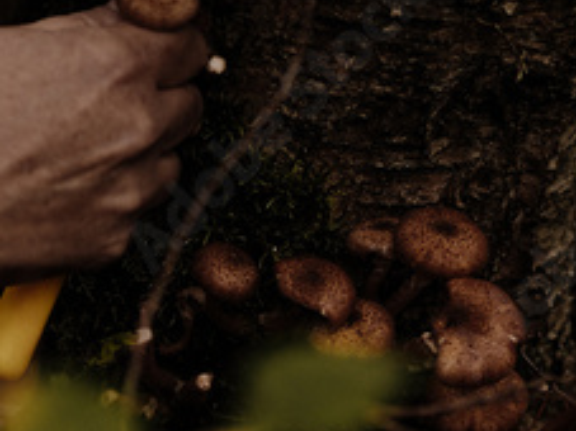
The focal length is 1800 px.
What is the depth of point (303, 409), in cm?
88.9
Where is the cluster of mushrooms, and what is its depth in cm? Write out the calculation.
Location: (376, 313)
Endpoints: (194, 282), (523, 338)
Size in the image = √((523 − 194)² + (338 − 282)²) = 334 px
True size ≈ 18.5 cm
Depth = focal length × true size / size in the image = 1800 × 18.5 / 334 = 99.7 cm
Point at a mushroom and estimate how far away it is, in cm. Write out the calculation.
Location: (437, 249)
Endpoints: (389, 302), (473, 221)
Size in the image = √((473 − 389)² + (302 − 221)²) = 117 px
True size ≈ 6.4 cm
Depth = focal length × true size / size in the image = 1800 × 6.4 / 117 = 98.5 cm
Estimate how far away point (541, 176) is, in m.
1.085
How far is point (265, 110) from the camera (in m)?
1.026
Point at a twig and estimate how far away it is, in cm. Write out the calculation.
Location: (201, 209)
Endpoints: (125, 391), (313, 1)
Size in the image = √((313 − 125)² + (391 − 1)²) = 433 px
True size ≈ 24.5 cm
Depth = focal length × true size / size in the image = 1800 × 24.5 / 433 = 101.8 cm
